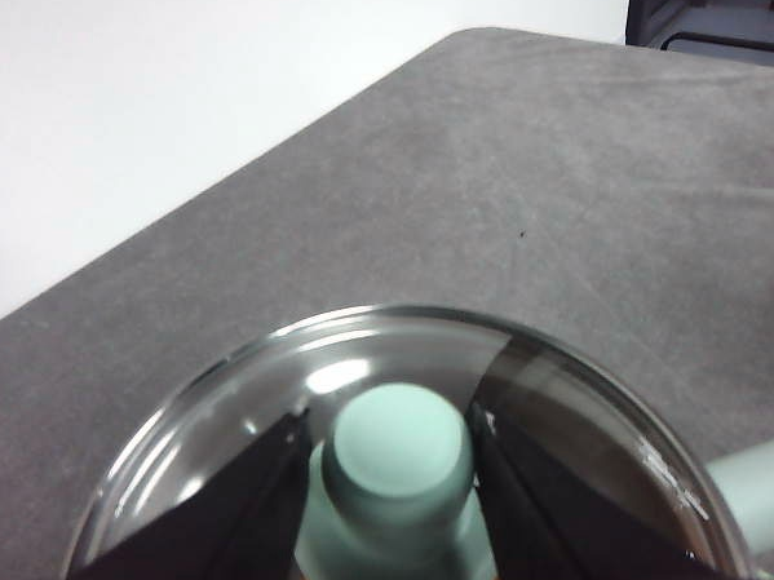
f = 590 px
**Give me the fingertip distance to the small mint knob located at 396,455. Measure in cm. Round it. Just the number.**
1

